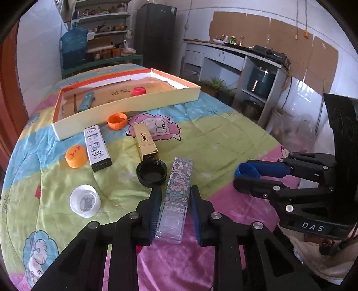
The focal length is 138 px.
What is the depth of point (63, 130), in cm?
15.0
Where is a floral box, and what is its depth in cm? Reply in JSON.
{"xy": [179, 190], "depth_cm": 11.2}
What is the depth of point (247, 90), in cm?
112.5
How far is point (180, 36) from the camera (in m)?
1.795
